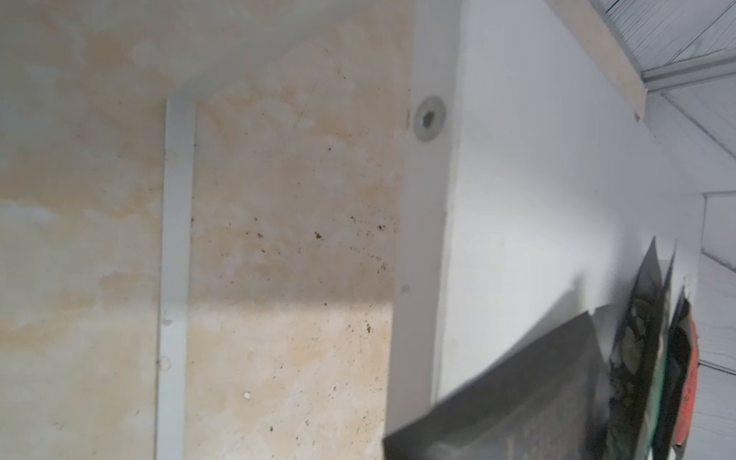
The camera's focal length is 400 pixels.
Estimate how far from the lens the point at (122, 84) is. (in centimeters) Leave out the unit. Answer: 18.7
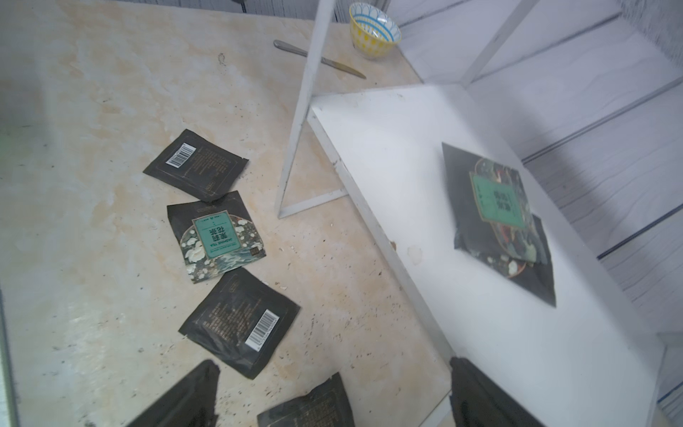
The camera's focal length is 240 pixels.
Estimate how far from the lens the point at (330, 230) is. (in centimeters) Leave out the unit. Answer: 32.0
